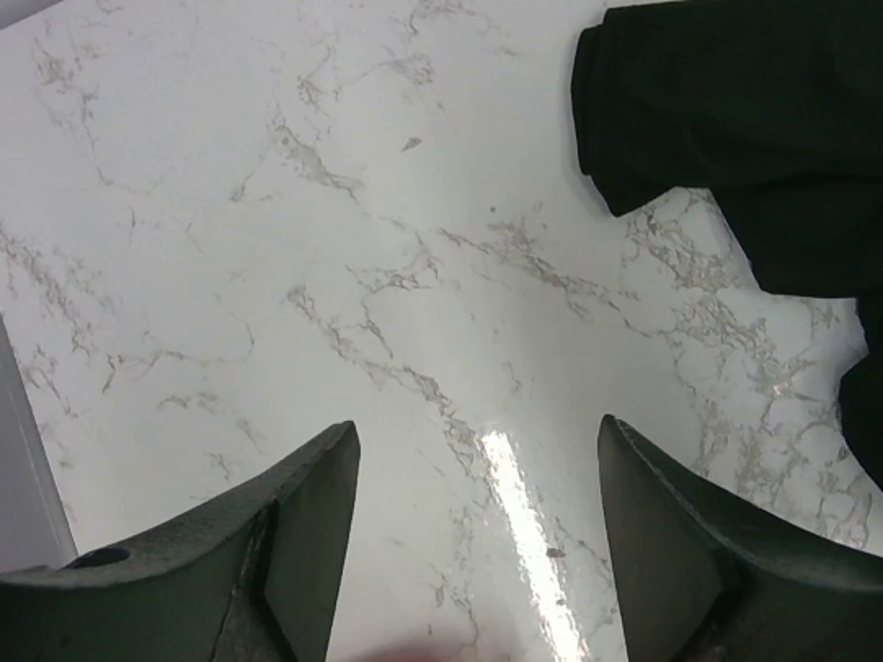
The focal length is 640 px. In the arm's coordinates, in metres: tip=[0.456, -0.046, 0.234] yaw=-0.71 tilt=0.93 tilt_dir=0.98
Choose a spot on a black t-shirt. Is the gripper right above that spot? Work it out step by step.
Black t-shirt: at (784, 111)
Going straight down, the gripper lands at: (541, 408)
Offset right in the picture ≈ 0.126 m
Offset up in the picture ≈ 0.151 m
Picture right, in the arm's axes = (cos(yaw), sin(yaw)) = (cos(-0.71), sin(-0.71)) = (0.758, -0.652)
Picture up, in the arm's axes = (-sin(yaw), cos(yaw)) = (0.652, 0.758)
Move = offset right × picture right + offset up × picture up = 0.126 × (0.758, -0.652) + 0.151 × (0.652, 0.758) = (0.194, 0.032) m
Target = tip + move = (0.456, -0.046) + (0.194, 0.032) = (0.650, -0.014) m
Distance to move = √(0.194² + 0.032²) = 0.197 m
Lined up (within 0.02 m)? 0.197 ≥ 0.02, so no
